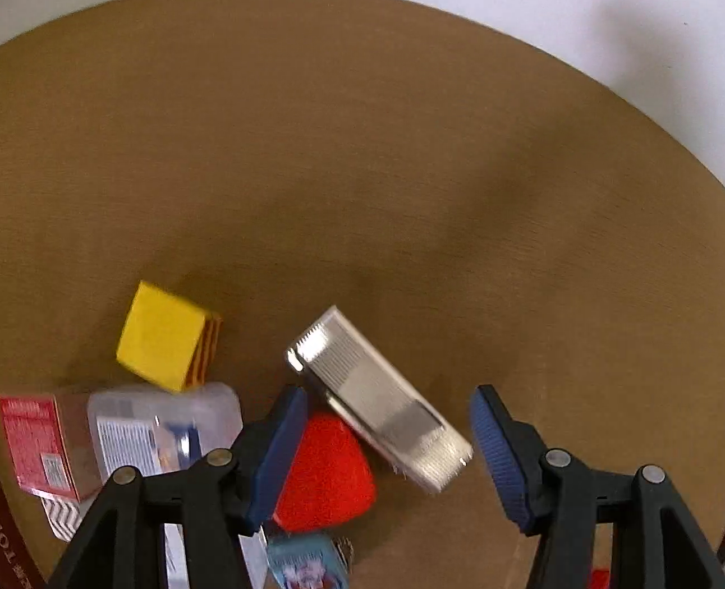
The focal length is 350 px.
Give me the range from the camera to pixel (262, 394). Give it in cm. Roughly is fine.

About 15 centimeters.

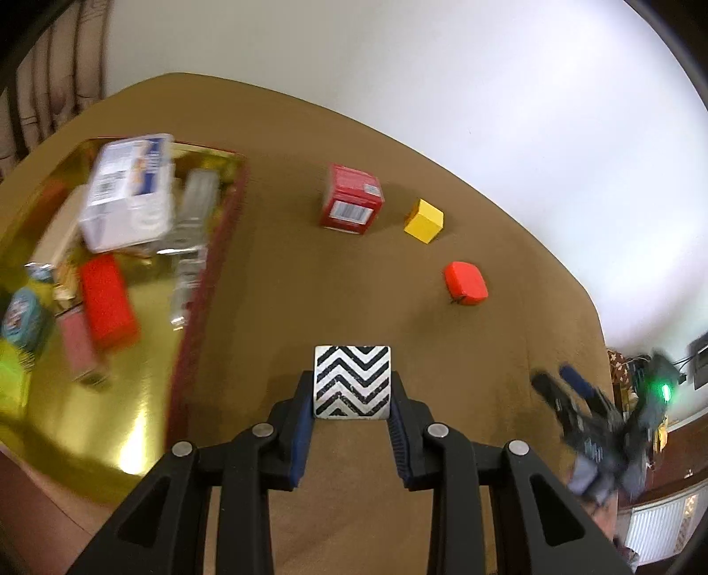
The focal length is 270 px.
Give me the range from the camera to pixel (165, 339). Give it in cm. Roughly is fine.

About 15 centimeters.

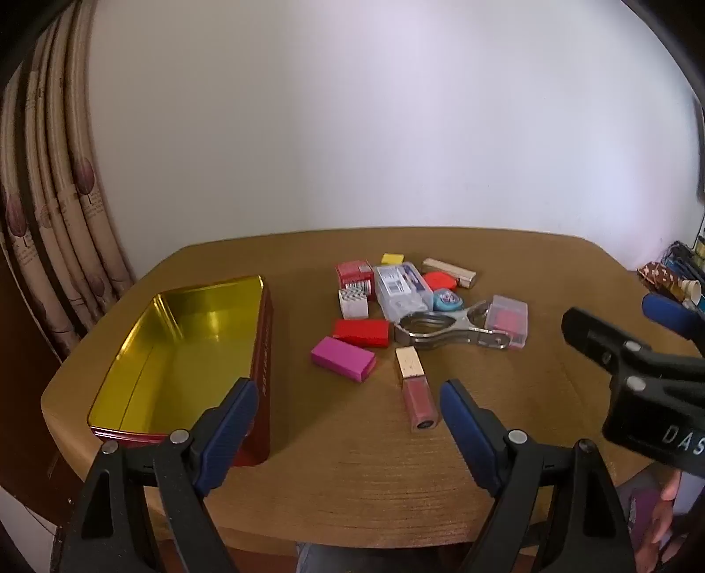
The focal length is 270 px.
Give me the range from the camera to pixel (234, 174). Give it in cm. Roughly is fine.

About 62 centimeters.

